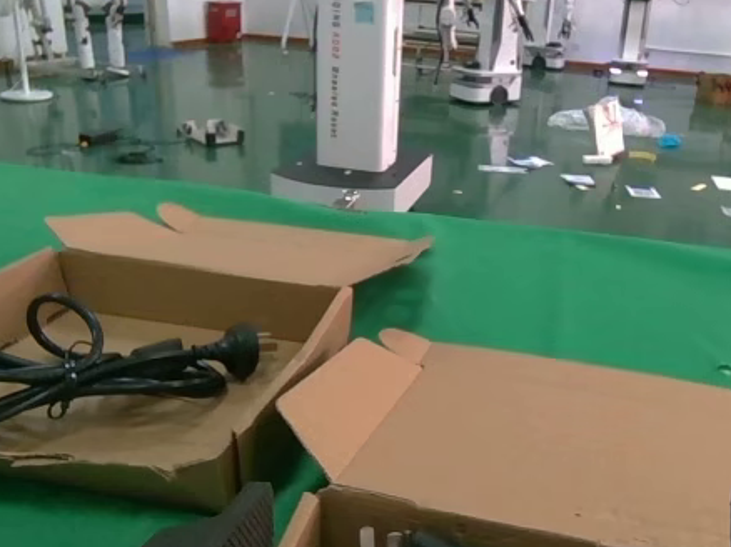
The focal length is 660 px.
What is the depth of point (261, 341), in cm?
49.7
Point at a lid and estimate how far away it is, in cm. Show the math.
Location: (266, 250)
Opposite edges: (47, 220), (398, 266)
Size in the image = sqrt((398 - 47)^2 + (266 - 220)^2) = 354 px
Actual size ≈ 31.0 cm
Depth = focal length * actual size / size in the image = 660 * 31.0 / 354 = 57.8 cm
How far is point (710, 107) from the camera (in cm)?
613.8
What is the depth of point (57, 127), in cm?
423.5
